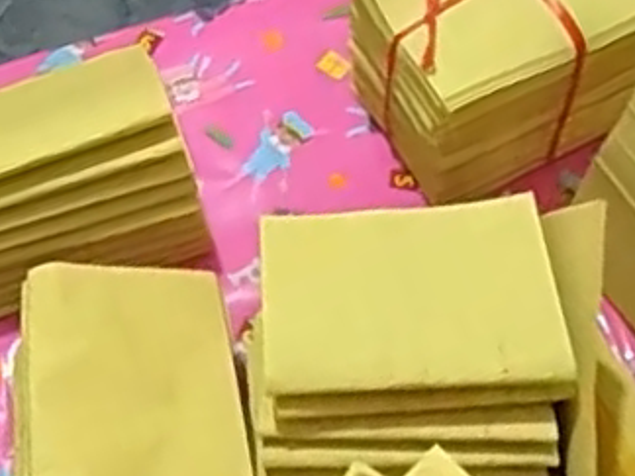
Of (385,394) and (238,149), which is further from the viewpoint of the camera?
(238,149)

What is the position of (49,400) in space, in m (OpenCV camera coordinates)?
(-0.137, 0.084, 0.571)

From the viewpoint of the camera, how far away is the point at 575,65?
66.9cm

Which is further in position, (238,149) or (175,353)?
(238,149)

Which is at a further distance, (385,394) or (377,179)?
(377,179)

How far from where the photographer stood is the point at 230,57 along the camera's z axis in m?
0.814

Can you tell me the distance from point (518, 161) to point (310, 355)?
23.6 cm

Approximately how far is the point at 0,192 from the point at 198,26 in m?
0.243

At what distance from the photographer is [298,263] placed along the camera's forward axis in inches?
24.34

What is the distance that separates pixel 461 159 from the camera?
71.3cm

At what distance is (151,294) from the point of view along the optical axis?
2.048 ft

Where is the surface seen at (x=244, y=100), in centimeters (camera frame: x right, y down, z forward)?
(-5.2, -9.8, 79.4)

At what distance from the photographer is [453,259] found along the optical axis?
0.613 meters

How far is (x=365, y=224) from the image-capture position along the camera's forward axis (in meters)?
0.631

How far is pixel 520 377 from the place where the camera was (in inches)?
22.98

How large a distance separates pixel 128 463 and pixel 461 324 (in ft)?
0.610

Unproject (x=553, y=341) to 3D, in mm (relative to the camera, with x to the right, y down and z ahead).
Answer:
(119, 52, 586)

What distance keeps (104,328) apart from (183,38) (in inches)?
11.45

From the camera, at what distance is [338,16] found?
2.655 feet

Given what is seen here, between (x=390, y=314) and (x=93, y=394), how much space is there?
162mm
